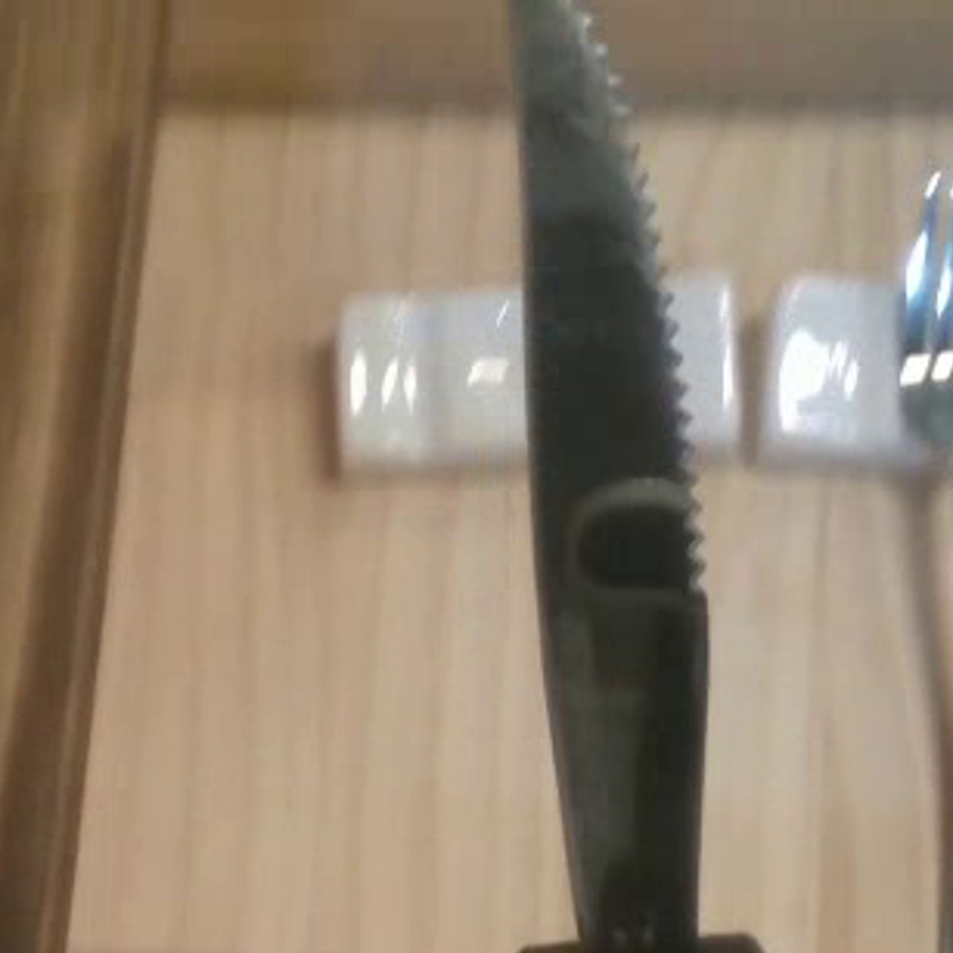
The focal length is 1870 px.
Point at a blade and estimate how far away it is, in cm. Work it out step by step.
Position in the image: (603, 395)
Endpoints: (533, 471), (691, 460)
Size in the image = √((691 − 533)² + (471 − 460)²) = 158 px
Actual size ≈ 1.4 cm
Depth = focal length × actual size ÷ size in the image = 1870 × 1.4 ÷ 158 = 16.6 cm
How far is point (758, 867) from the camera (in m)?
0.466
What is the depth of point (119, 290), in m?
0.404
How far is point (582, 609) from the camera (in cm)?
16.8
